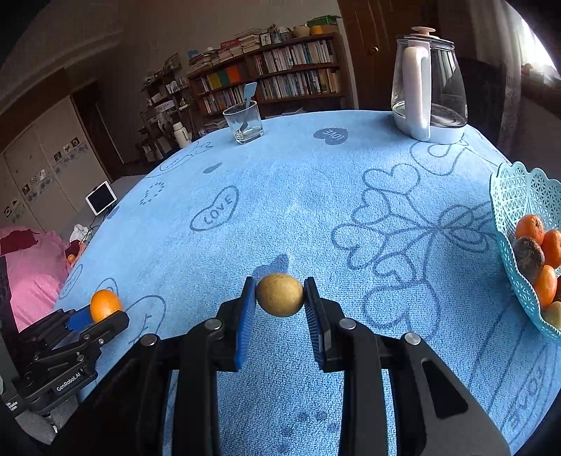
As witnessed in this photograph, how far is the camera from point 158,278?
0.672 ft

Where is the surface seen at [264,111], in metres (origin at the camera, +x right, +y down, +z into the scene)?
(-0.134, -1.140, 1.856)

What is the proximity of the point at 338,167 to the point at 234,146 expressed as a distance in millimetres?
241

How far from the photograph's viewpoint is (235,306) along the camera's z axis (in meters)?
0.089

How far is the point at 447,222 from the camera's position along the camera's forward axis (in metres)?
0.162

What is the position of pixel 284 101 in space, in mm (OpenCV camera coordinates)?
(62, -1181, 1738)

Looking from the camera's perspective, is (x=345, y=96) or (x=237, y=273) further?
(x=345, y=96)

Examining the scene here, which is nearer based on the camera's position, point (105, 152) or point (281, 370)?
point (281, 370)

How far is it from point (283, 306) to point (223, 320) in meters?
0.037

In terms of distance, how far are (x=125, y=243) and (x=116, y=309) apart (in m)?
0.154

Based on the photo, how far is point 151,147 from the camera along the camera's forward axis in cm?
282.9

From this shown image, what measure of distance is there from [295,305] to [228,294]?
8.4 centimetres

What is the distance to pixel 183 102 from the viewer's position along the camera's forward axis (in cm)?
226.6

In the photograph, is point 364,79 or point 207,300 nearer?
point 207,300

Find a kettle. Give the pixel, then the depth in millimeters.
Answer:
[429,88], 207 millimeters

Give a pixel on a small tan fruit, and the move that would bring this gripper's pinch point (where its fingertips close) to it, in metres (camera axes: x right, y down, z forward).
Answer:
(280,294), offset (0.000, -0.003, -0.021)

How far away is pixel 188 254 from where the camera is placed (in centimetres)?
22.1

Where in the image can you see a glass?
(243, 122)

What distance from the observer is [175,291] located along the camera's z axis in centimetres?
18.8

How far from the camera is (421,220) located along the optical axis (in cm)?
17.2
